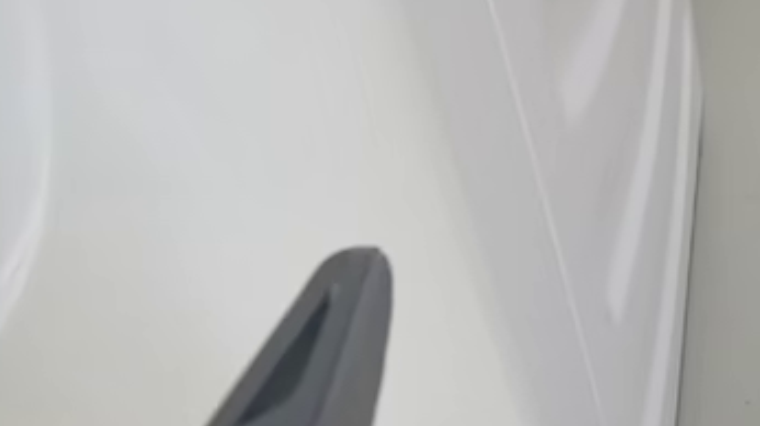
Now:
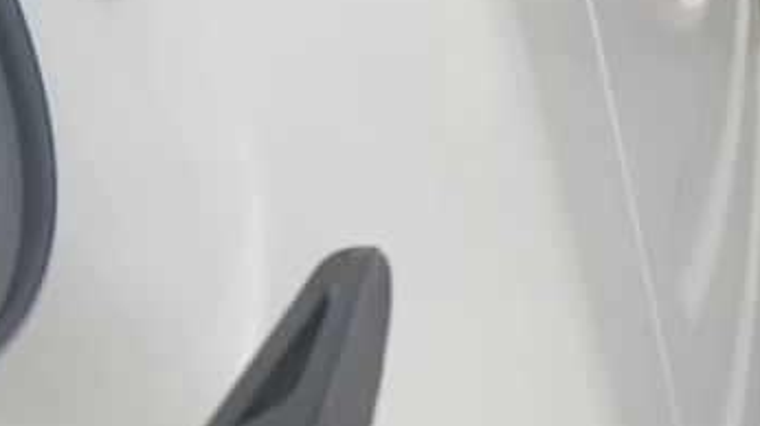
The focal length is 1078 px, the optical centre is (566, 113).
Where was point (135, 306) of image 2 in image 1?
out of view
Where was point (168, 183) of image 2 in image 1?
out of view
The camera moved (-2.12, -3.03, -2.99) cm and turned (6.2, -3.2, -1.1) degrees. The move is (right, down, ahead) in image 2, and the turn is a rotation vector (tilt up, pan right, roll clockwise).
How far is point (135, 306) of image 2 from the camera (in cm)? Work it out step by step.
In image 1: out of view, so can't triangulate
Depth ≈ 28.7 cm
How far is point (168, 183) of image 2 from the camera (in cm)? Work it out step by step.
In image 1: out of view, so can't triangulate
Depth ≈ 25.9 cm
